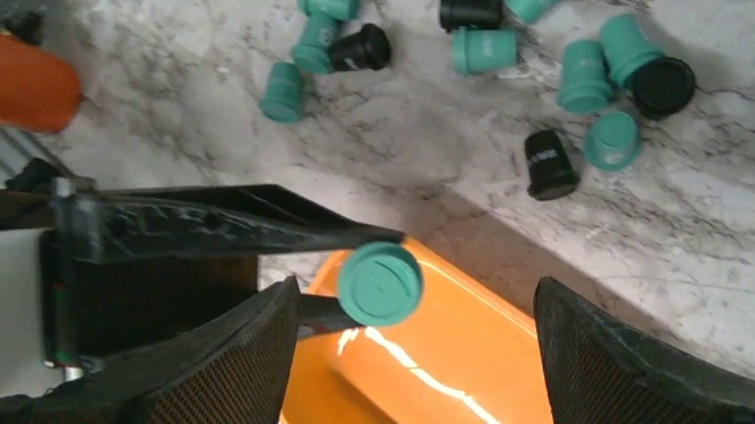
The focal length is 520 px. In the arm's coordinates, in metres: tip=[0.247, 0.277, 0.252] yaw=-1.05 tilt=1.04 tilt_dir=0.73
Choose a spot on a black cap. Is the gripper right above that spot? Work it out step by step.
Black cap: pixel (663, 83)
Where the gripper would land: (529, 296)
Gap right in the picture ≈ 0.091 m
Gap up in the picture ≈ 0.126 m
Picture right, in the arm's axes = (cos(yaw), sin(yaw)) = (cos(-1.05), sin(-1.05)) = (0.498, -0.867)
Picture up, in the arm's axes = (-sin(yaw), cos(yaw)) = (0.867, 0.498)
Move = gap right * picture right + gap up * picture up = 0.091 * (0.498, -0.867) + 0.126 * (0.867, 0.498) = (0.155, -0.016) m
Goal = tip + move = (0.247, 0.277) + (0.155, -0.016) = (0.402, 0.261) m
Length of the move = sqrt(0.155^2 + (-0.016)^2) = 0.156 m
Lined up (within 0.02 m)? 0.156 >= 0.02, so no
